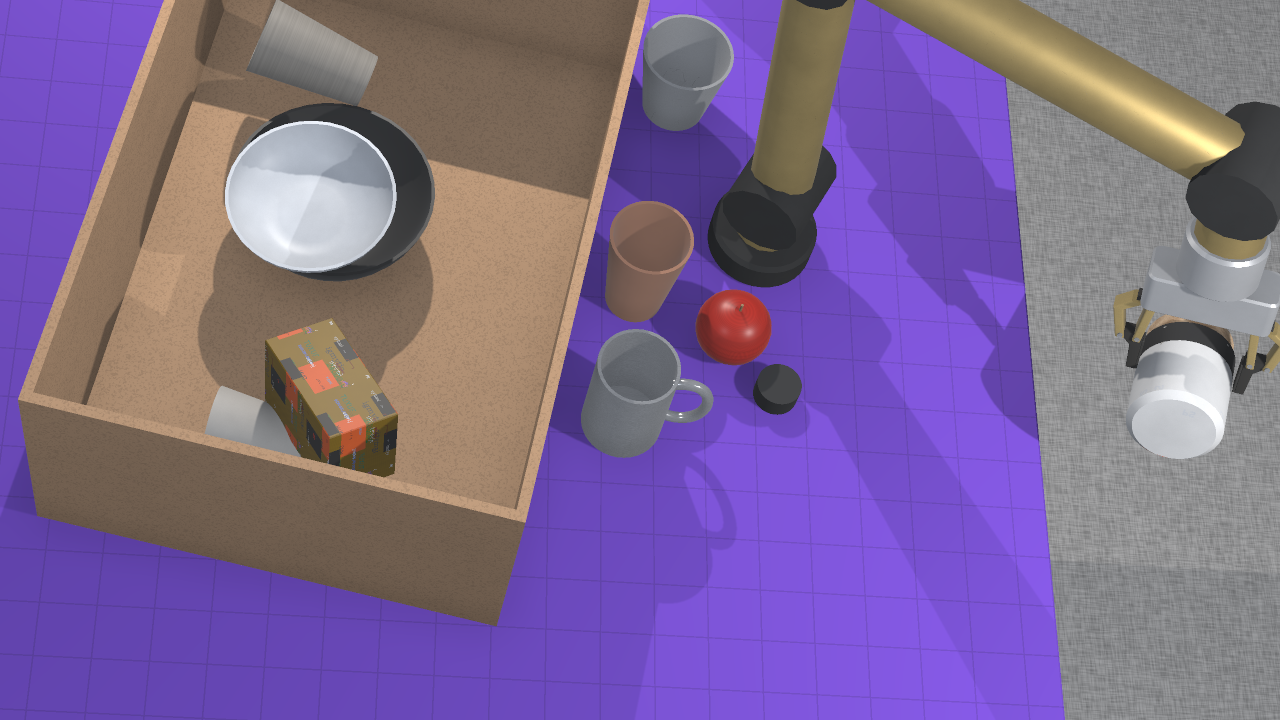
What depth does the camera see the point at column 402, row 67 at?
2.28 metres
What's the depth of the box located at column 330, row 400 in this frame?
1.94 metres
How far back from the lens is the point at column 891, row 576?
2.11 metres
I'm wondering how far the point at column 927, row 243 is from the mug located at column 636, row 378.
0.34 metres
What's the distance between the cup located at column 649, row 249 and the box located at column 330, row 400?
0.38 metres
